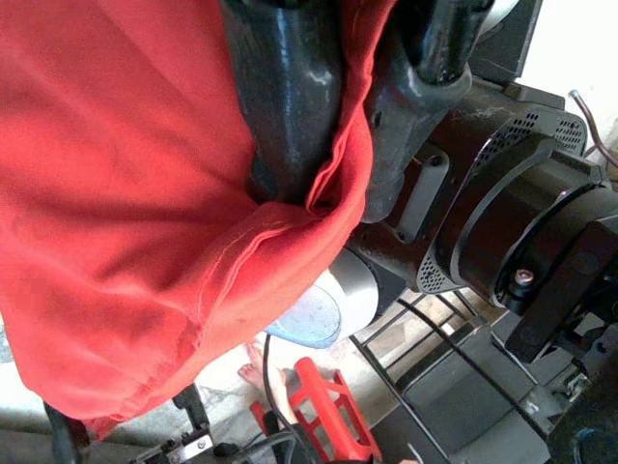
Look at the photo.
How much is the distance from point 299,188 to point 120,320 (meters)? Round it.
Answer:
0.08 meters
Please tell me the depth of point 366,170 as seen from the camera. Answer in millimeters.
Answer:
63 millimeters
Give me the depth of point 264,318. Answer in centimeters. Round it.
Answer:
10 centimeters
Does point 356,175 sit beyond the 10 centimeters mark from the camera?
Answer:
nope
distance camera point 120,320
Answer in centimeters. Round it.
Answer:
11 centimeters
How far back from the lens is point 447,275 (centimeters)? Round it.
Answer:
22 centimeters
